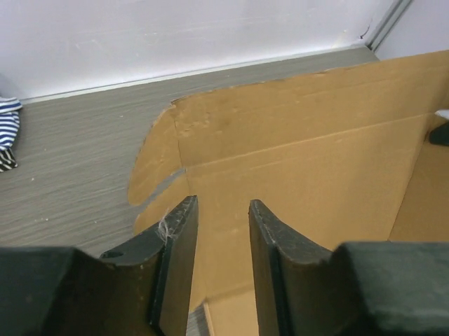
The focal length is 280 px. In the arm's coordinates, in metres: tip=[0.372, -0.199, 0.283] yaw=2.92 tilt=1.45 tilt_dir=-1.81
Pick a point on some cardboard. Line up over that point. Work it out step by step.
Cardboard: pixel (323, 145)
Spot straight below the gripper: (188, 284)
Error right in the picture ~ 0.105 m
Error up in the picture ~ 0.091 m
Picture right, in the arm's axes = (cos(yaw), sin(yaw)) = (cos(2.92), sin(2.92)) = (-0.976, 0.220)
Picture up, in the arm's axes = (-sin(yaw), cos(yaw)) = (-0.220, -0.976)
Move = error right * picture right + error up * picture up = 0.105 * (-0.976, 0.220) + 0.091 * (-0.220, -0.976) = (-0.122, -0.066) m
Goal = tip + move = (0.372, -0.199) + (-0.122, -0.066) = (0.250, -0.265) m
Length of the move = sqrt((-0.122)**2 + (-0.066)**2) = 0.139 m
Lined up before moving (within 0.02 m)? 0.139 >= 0.02, so no
